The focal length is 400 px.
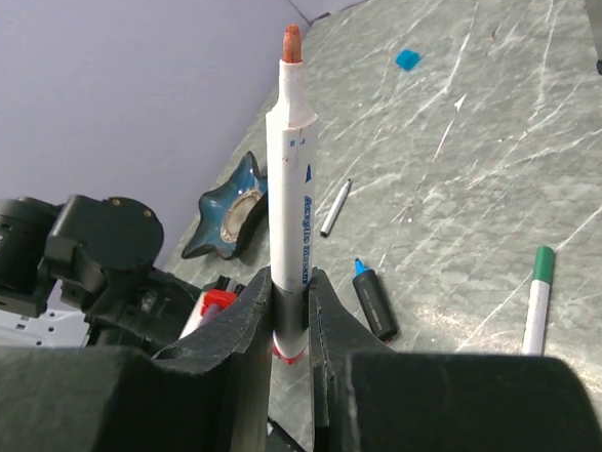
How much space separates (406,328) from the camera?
1.225 feet

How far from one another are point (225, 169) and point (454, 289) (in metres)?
0.592

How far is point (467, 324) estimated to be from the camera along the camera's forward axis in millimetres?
336

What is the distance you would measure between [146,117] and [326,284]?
754 mm

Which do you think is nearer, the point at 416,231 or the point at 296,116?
the point at 296,116

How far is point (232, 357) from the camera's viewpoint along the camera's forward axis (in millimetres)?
71

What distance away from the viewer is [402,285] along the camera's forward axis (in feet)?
1.312

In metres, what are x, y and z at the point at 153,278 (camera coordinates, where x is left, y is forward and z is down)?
(0.119, 0.326, 0.042)

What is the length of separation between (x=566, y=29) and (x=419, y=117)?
0.174 m

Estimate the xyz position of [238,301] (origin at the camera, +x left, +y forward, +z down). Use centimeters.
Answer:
(1.7, 10.9, 2.1)

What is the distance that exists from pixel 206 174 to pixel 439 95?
1.711 ft

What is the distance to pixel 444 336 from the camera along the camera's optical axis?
0.344m

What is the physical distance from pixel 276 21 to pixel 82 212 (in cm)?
79.5

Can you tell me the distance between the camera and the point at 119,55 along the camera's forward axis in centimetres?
73.5

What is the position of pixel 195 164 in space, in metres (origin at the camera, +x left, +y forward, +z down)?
(0.221, 0.846, -0.128)

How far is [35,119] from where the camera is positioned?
2.209ft

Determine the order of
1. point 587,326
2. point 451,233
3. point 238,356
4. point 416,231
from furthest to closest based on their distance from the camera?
point 416,231
point 451,233
point 587,326
point 238,356

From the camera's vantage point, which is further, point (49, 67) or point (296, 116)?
point (49, 67)

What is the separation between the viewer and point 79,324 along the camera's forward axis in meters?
0.477

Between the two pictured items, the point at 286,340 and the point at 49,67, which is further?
the point at 49,67

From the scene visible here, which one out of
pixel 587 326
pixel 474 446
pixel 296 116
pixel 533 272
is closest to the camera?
pixel 474 446

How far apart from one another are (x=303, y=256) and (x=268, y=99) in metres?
0.822

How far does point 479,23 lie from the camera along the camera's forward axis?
0.524 m
